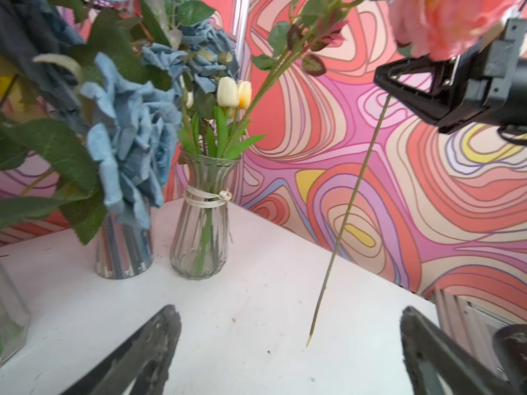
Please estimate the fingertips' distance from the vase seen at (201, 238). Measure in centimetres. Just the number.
32.5
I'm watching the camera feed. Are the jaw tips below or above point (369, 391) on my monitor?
above
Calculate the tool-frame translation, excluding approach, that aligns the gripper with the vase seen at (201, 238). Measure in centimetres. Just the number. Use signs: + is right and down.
-14.5, 15.3
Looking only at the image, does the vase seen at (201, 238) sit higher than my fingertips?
yes
